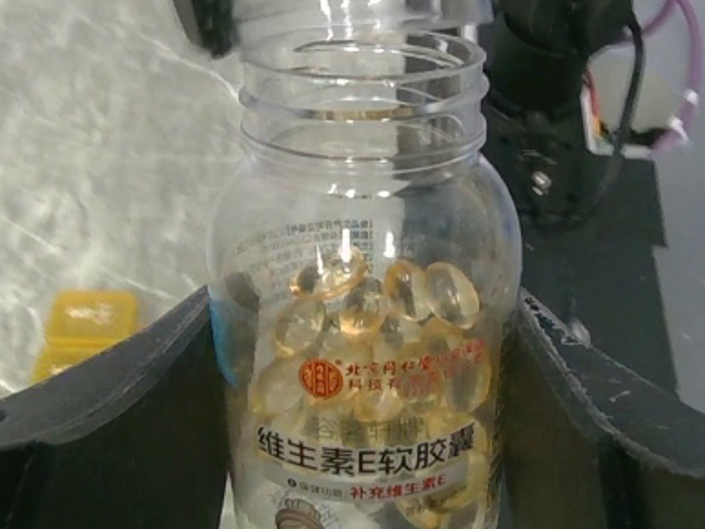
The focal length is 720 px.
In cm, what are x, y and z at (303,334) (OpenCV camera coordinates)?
(-0.7, 0.9, 9.9)

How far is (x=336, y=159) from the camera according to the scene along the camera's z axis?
0.091 metres

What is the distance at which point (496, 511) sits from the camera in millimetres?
130

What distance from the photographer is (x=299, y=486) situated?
11.0cm

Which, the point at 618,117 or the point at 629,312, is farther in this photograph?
the point at 618,117

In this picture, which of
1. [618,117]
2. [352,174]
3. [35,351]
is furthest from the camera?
[618,117]

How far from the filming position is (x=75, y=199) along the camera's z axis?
0.427 metres

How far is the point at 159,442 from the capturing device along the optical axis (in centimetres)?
9.6

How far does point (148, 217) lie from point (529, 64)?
0.240m

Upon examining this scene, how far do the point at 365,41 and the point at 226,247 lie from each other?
36mm

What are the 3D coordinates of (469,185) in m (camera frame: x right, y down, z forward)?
(0.017, -0.011, 0.100)

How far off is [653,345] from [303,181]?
336 millimetres

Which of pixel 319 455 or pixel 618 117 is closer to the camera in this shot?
pixel 319 455

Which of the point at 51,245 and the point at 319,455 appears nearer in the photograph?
the point at 319,455

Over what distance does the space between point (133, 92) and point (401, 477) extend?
1.371 feet

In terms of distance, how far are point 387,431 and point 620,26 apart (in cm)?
33.5

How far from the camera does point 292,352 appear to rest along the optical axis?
0.100 meters

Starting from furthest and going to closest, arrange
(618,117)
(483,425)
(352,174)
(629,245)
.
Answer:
(618,117)
(629,245)
(483,425)
(352,174)

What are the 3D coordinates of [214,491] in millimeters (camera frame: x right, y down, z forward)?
(-23, 38, 123)

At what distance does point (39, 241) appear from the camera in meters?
0.412

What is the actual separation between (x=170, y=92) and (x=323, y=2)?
0.406 meters

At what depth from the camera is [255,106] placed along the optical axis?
0.310ft

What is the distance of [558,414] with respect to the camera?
0.286 ft
